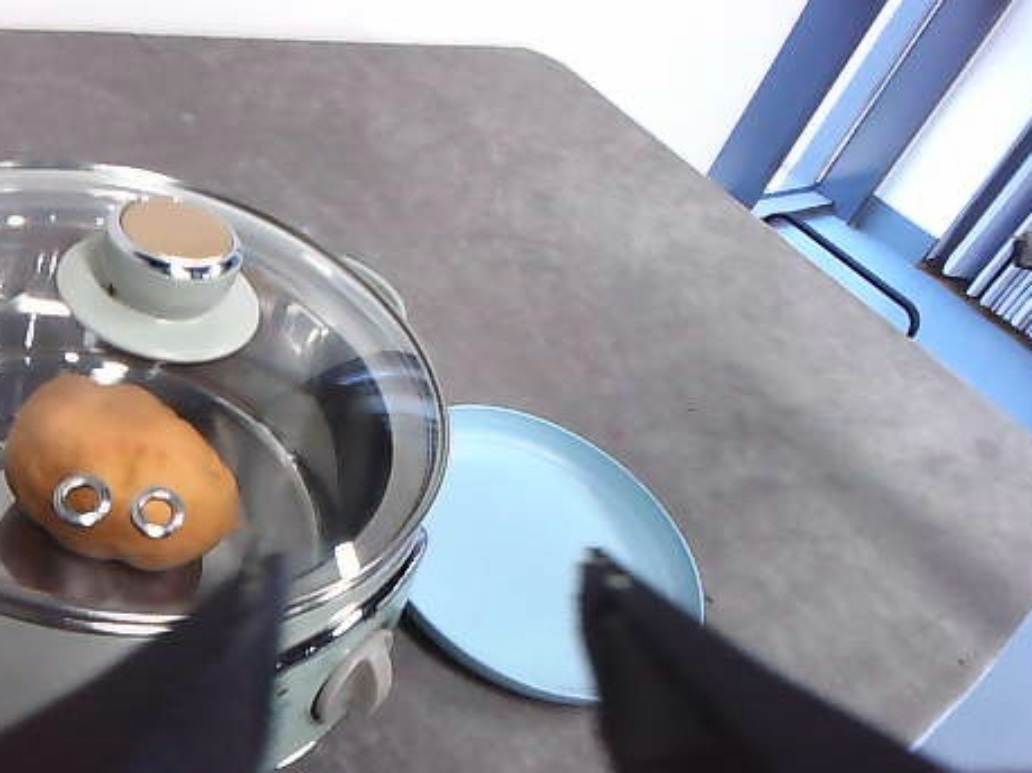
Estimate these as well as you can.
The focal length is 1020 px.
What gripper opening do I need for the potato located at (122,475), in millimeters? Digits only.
64
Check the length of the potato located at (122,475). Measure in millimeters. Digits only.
92
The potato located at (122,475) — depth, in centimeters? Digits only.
38.0
